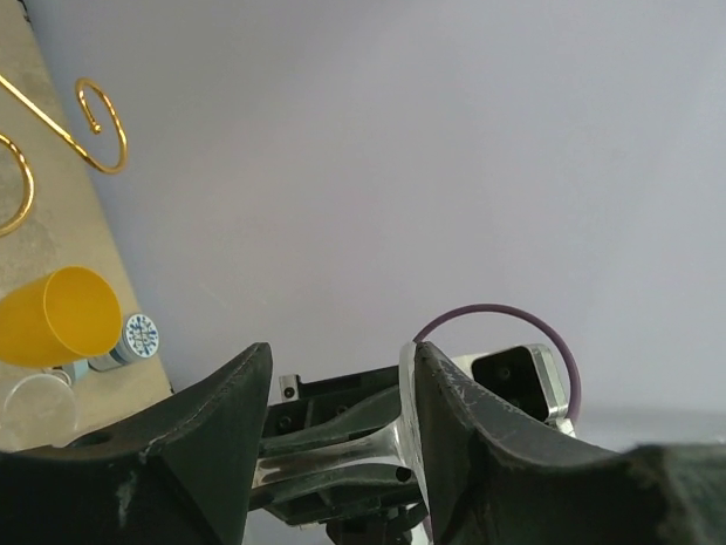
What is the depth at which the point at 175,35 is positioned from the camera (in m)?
0.678

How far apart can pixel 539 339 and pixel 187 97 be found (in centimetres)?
64.9

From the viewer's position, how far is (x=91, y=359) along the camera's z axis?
57.7 centimetres

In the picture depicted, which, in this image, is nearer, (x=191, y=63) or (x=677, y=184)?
(x=677, y=184)

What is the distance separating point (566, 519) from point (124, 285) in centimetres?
75.7

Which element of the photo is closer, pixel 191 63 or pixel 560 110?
pixel 560 110

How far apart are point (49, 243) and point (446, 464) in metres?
0.653

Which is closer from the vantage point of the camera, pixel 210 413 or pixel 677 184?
pixel 210 413

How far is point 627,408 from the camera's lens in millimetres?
701

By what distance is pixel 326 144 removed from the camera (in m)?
0.677

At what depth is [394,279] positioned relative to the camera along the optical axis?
2.305ft

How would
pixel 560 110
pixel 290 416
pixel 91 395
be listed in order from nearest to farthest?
pixel 290 416 < pixel 91 395 < pixel 560 110

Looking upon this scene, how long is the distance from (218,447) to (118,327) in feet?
1.316

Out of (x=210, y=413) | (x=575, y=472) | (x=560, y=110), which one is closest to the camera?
(x=575, y=472)

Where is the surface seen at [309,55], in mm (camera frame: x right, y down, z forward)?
(-77, -313, 657)

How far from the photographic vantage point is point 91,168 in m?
0.716

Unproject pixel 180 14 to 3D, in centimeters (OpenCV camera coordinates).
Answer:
(-27.0, -38.1, 67.2)

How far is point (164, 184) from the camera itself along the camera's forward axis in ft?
2.353

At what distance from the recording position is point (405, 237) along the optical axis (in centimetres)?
68.9

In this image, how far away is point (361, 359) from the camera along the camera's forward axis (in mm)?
732

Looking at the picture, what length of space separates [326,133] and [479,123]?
222mm

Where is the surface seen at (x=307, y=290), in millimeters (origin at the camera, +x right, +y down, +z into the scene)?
(-87, 28, 718)

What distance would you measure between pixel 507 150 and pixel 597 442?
47.8 cm
